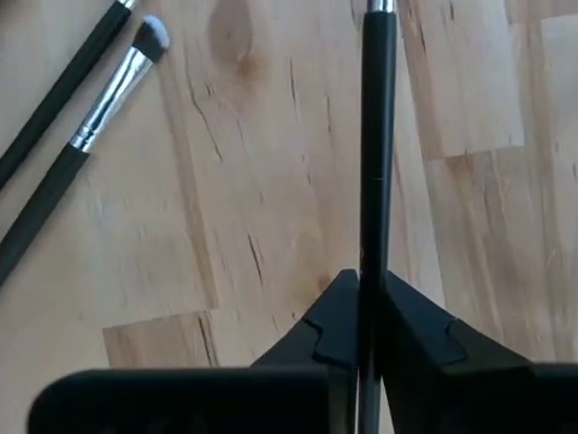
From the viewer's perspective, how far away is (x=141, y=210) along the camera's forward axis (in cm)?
15.3

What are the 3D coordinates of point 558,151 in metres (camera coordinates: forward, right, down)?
(0.149, 0.111, -0.027)

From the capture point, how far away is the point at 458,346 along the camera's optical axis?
6.2cm

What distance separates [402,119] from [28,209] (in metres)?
0.141

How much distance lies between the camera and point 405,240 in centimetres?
15.1

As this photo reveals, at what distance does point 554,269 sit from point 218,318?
0.451 ft

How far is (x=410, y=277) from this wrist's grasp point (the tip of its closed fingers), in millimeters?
51

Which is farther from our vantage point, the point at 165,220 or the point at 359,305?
the point at 165,220

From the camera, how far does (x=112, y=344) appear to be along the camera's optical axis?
154 mm

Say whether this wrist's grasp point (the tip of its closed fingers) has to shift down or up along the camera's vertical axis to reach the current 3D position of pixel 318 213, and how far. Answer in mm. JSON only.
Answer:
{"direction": "up", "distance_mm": 20}

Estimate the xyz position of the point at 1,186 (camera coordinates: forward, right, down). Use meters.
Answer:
(0.152, -0.103, -0.011)

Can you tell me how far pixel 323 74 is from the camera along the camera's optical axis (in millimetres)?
150

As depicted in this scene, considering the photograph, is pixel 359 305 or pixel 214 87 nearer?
pixel 359 305

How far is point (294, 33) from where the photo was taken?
15.0cm

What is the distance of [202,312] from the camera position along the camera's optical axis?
15.3 cm

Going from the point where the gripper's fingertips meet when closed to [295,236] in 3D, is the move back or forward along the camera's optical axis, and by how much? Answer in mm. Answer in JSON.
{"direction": "forward", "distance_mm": 45}

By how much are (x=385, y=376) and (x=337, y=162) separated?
8.6cm

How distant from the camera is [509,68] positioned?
149 millimetres

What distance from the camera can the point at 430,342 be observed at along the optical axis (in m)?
0.064

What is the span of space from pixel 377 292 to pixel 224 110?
96 mm

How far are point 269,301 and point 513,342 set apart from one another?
0.102 metres

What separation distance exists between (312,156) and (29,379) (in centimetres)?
13.4

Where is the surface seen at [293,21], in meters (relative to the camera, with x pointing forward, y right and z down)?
(0.150, 0.002, -0.075)

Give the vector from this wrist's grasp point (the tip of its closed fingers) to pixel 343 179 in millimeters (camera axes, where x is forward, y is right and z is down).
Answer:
(44, -2, -33)

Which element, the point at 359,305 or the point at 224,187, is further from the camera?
the point at 224,187
